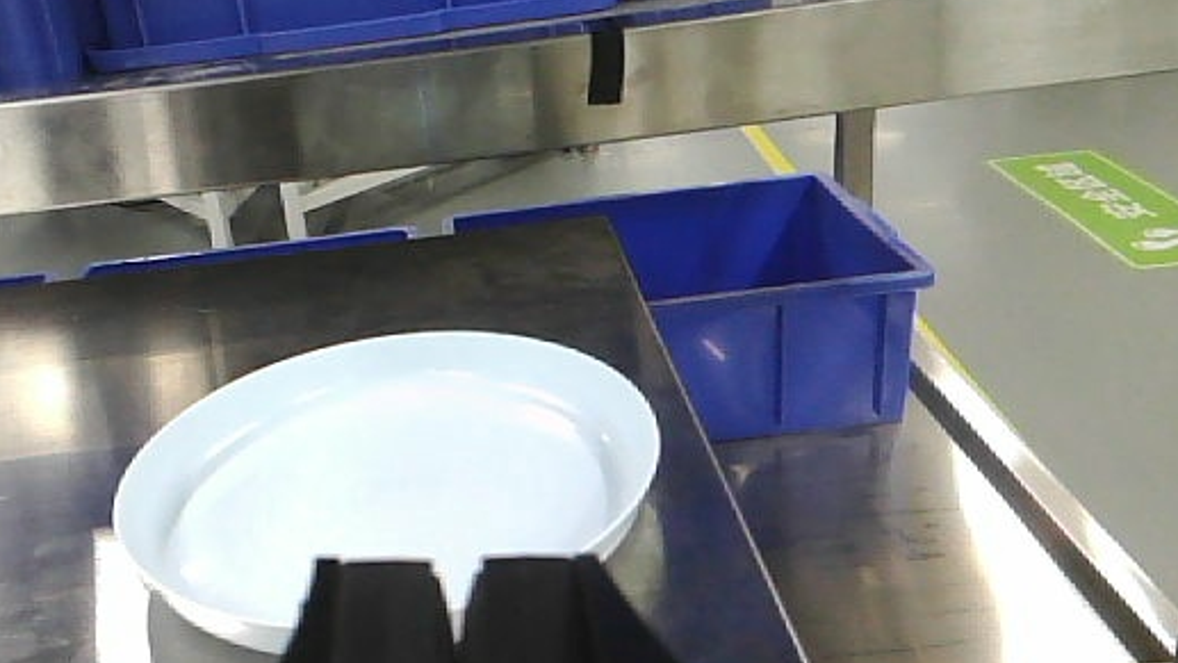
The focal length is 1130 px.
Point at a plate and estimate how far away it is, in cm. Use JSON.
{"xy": [450, 449], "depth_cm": 41.4}
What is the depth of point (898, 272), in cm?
110.7
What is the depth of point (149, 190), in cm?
59.1
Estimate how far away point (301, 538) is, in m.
0.377
